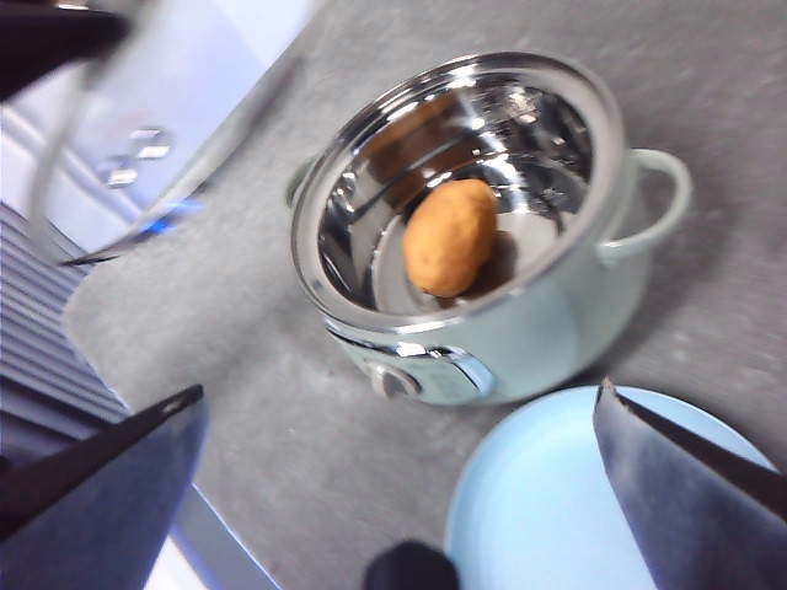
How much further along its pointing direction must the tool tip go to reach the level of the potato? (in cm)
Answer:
25.8 cm
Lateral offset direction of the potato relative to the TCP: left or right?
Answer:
right
